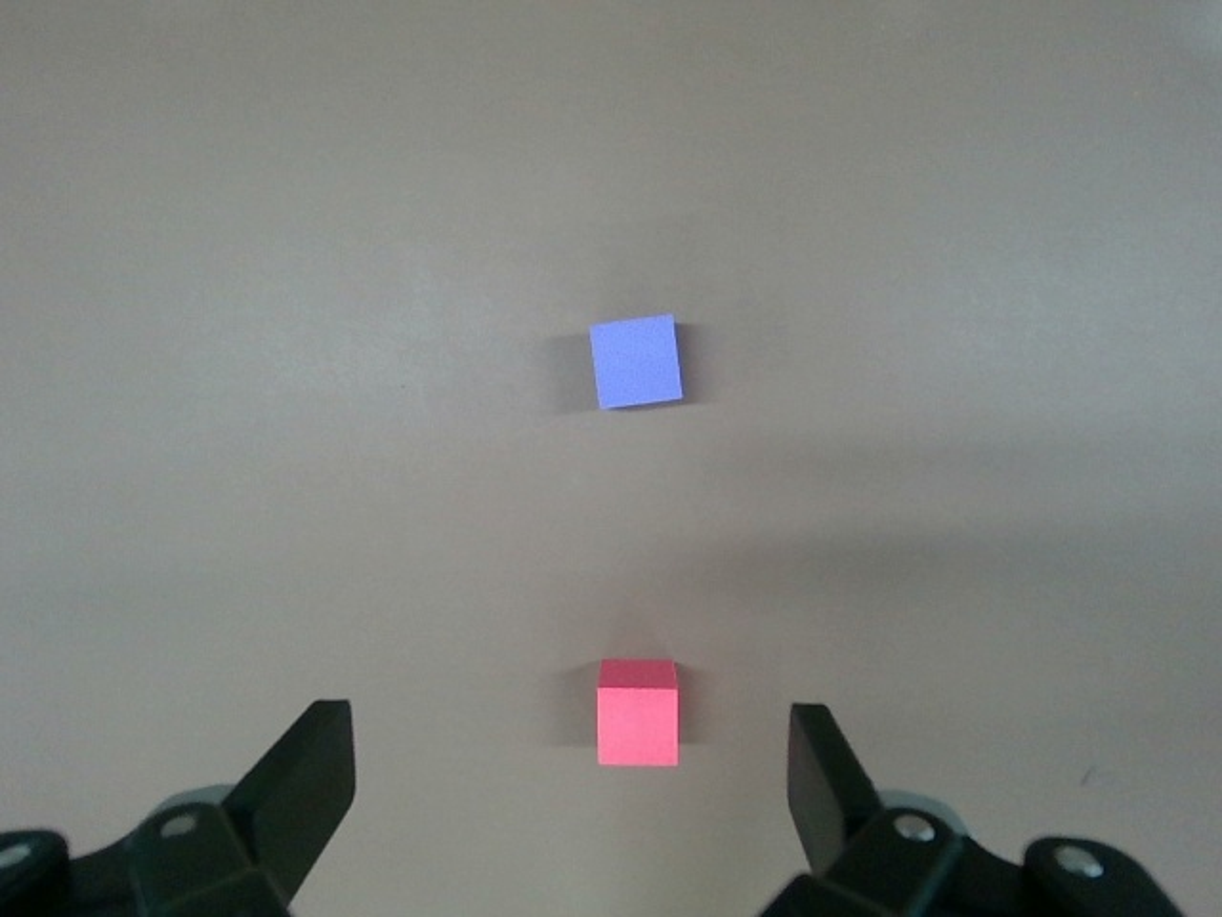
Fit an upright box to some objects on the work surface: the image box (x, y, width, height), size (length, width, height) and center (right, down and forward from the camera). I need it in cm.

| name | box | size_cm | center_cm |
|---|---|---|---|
| pink cube | [598, 659, 82, 107] | [6.7, 5.9, 5.6] | [2.1, 19.5, 58.4] |

